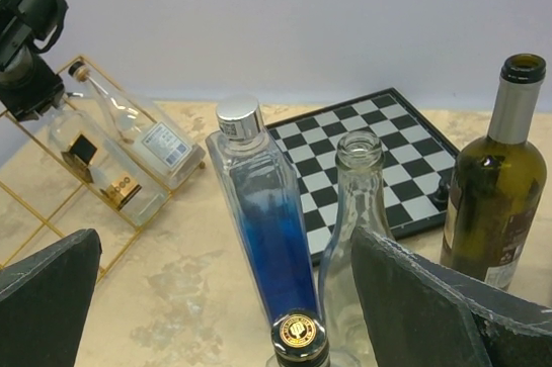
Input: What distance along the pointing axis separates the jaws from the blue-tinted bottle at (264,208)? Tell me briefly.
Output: 15.5 cm forward.
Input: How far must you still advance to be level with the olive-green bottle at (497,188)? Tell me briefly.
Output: Around 17.3 cm forward.
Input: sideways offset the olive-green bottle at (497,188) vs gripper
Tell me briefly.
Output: 23.7 cm to the right.
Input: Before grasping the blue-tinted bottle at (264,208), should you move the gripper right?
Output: yes
